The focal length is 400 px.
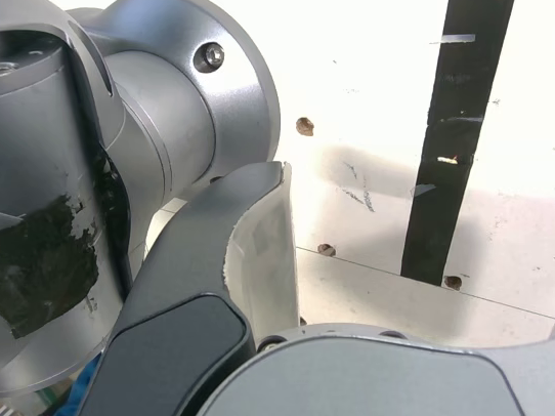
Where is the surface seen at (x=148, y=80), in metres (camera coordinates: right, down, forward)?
(-0.050, -0.049, 0.155)

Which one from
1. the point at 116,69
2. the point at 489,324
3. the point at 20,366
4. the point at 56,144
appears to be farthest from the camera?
the point at 489,324

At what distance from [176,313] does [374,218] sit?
5.46 inches

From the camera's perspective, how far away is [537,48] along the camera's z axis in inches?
5.11

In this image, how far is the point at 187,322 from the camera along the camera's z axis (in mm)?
70

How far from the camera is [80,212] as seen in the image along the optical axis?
12.0cm

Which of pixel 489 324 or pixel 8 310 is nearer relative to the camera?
pixel 8 310

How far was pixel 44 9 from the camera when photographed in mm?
100

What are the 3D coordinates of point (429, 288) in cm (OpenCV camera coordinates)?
(7.8, 4.1, 20.2)

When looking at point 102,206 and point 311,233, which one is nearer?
point 102,206

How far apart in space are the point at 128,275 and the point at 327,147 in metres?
0.101

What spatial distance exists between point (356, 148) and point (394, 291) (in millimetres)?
84

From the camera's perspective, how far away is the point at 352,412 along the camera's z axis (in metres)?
0.052

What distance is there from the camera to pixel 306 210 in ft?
0.687

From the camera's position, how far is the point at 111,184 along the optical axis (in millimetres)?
129

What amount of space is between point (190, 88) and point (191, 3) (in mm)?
35

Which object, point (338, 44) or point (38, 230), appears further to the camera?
point (338, 44)

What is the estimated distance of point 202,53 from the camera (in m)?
0.167

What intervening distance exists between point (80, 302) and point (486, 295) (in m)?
0.175

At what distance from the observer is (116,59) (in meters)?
0.160

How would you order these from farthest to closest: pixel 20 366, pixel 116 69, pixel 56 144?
pixel 116 69
pixel 20 366
pixel 56 144

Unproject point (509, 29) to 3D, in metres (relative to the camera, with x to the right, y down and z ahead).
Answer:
(0.078, -0.060, 0.130)

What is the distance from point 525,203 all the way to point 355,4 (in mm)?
103
